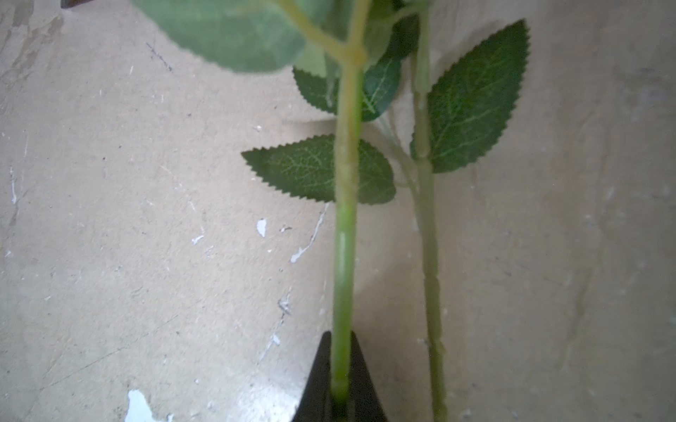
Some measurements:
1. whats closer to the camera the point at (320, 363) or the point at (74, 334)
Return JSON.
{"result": "point at (320, 363)"}
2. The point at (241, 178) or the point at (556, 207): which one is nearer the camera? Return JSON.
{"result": "point at (556, 207)"}
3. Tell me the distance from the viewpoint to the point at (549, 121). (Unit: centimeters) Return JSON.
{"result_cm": 8.9}
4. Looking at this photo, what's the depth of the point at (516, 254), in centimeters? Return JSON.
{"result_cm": 8.7}
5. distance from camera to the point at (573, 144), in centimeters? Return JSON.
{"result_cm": 8.6}
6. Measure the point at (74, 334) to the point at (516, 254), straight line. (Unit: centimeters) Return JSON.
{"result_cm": 23.0}
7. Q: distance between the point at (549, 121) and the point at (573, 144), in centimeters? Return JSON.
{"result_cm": 1.1}
